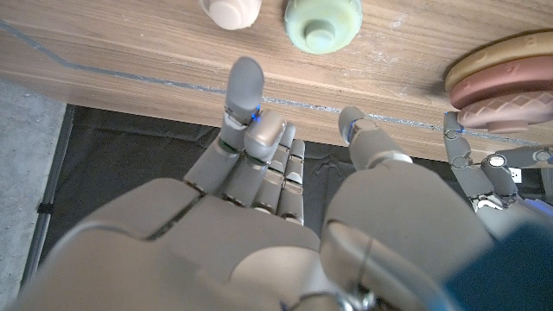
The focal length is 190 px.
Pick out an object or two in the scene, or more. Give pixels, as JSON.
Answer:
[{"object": "green ring", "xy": [321, 22]}]

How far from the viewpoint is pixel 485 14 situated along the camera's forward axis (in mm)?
152

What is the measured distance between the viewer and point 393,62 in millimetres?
218

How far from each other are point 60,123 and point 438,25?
2.748ft

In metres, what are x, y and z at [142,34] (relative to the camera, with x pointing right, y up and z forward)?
(-0.159, 0.136, 0.223)

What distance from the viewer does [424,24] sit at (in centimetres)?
16.7

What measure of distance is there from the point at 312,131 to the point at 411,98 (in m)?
0.251

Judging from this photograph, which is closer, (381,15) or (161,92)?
(381,15)

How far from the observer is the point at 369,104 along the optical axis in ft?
1.061

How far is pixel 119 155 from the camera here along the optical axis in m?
0.547

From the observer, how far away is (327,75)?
25.8 centimetres

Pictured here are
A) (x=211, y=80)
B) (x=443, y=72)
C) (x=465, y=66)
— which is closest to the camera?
(x=465, y=66)

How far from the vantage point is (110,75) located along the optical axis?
1.095ft

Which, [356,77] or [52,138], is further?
[52,138]

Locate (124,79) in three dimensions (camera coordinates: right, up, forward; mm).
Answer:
(-274, 136, 340)

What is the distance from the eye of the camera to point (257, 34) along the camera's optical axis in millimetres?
201

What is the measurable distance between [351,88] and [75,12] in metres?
0.331

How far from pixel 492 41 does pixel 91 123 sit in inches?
32.27
